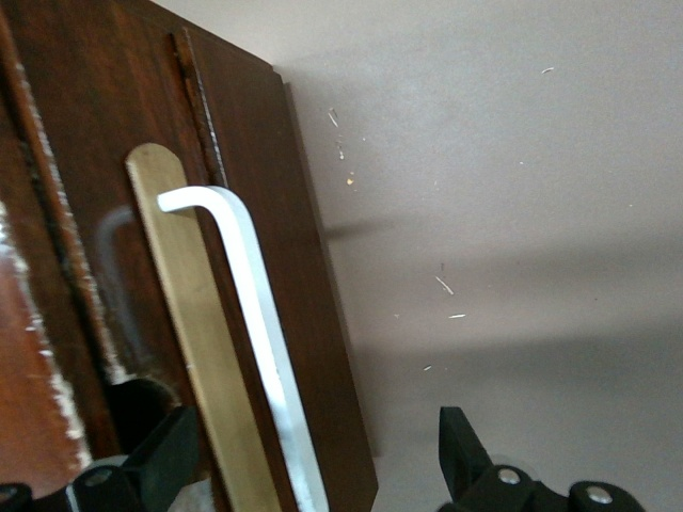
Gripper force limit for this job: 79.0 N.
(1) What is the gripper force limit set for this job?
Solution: 79.0 N
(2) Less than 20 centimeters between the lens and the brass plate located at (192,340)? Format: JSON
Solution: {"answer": true}
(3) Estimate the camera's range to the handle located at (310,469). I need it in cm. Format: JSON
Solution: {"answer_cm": 17.3}
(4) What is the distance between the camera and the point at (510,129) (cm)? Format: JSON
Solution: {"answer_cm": 25.7}
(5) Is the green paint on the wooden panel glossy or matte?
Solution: The wood is dark brown, not green.
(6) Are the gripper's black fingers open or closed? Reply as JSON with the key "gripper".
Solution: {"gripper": "open"}
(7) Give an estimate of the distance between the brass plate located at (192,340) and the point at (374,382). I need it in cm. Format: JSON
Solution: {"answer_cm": 19.0}
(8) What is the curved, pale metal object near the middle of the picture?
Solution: A handle
